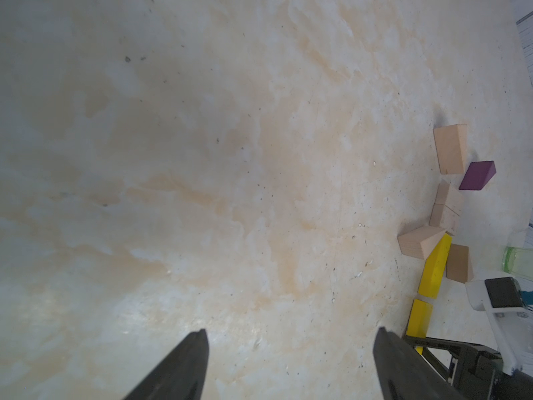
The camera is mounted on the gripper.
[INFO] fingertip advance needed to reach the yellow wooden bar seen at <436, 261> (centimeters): 18.2
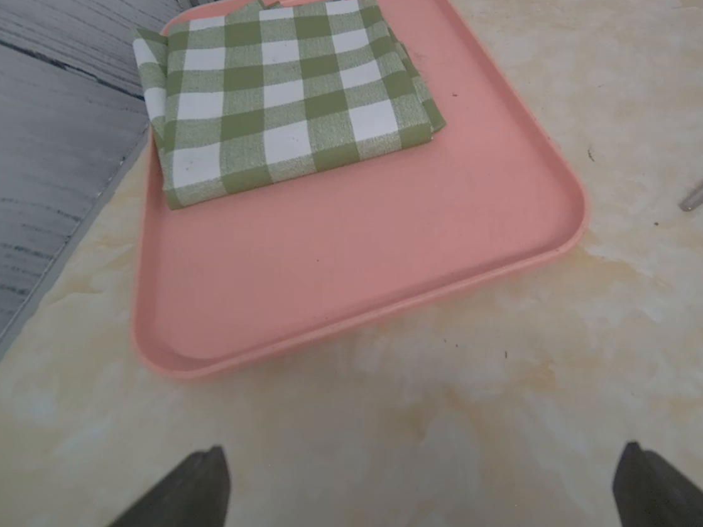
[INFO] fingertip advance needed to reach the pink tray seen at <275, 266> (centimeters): 11.1
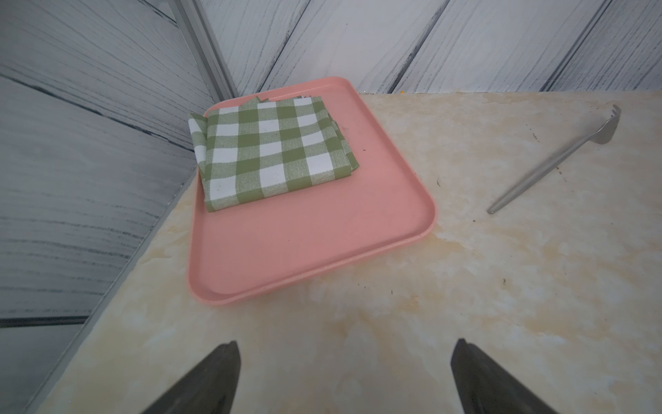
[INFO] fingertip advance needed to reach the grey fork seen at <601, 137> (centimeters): 20.6
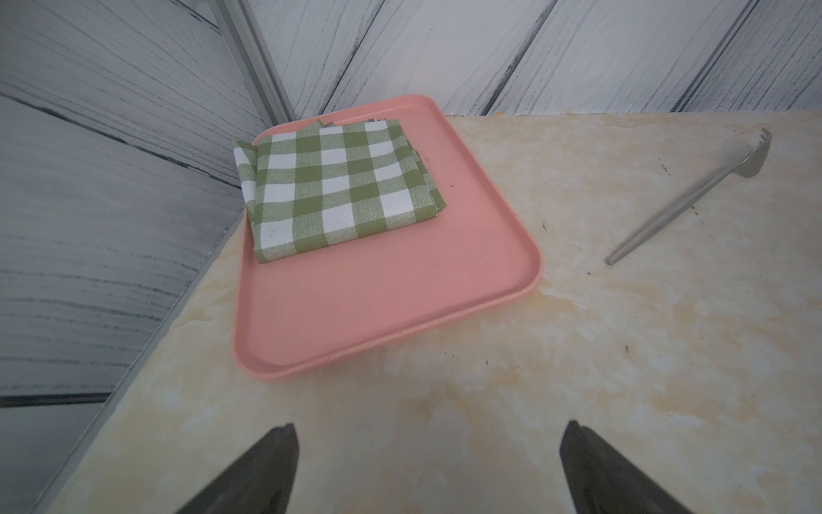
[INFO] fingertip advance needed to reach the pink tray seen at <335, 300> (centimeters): 11.2
